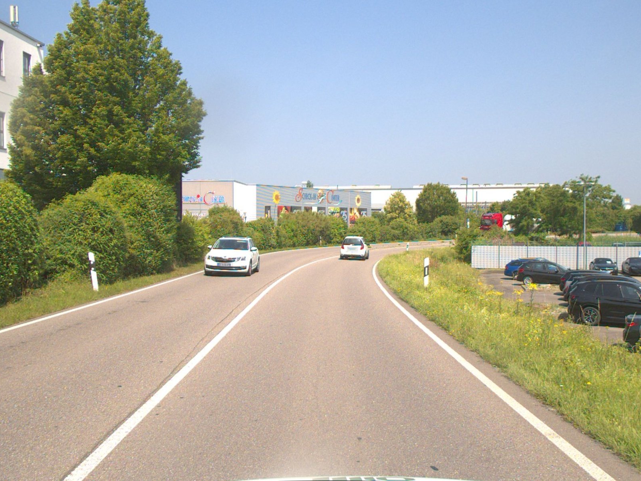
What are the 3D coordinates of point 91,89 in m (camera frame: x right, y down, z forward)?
(-8.47, -5.33, 24.07)

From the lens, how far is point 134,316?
12717 millimetres

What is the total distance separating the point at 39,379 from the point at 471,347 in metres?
5.70

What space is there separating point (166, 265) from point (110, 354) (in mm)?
16758

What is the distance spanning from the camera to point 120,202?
22187 mm

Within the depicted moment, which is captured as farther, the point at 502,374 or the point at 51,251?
the point at 51,251

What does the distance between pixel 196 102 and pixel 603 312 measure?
58.9 ft

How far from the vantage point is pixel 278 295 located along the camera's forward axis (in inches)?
689

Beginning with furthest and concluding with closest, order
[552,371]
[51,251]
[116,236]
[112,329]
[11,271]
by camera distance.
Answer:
[116,236] → [51,251] → [11,271] → [112,329] → [552,371]

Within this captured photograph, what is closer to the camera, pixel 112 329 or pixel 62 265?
pixel 112 329

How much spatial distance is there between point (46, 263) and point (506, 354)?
520 inches

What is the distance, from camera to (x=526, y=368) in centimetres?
737

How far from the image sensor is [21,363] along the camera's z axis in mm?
8134

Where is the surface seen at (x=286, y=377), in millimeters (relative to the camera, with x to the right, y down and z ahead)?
(-380, 1457, 7232)

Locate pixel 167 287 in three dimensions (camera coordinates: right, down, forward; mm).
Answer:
(-4591, 1344, 19519)

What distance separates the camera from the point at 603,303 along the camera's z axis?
2513cm

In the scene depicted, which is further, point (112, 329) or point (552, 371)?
point (112, 329)

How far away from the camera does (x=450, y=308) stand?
1215 cm

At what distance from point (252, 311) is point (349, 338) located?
4.04m

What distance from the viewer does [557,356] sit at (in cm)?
758

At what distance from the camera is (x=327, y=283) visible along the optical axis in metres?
22.4

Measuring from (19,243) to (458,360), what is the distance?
1004 centimetres

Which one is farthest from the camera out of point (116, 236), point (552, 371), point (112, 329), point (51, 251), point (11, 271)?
point (116, 236)
